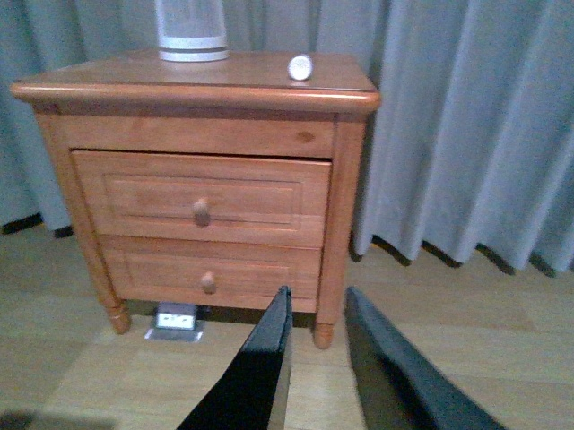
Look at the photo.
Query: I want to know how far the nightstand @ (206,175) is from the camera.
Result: It's roughly 52.6 cm from the lens.
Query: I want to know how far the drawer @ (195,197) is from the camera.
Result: It's roughly 54.8 cm from the lens.
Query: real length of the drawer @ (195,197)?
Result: Approximately 38.1 cm.
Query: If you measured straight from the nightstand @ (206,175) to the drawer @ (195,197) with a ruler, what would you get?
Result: I'd say 4.4 cm.
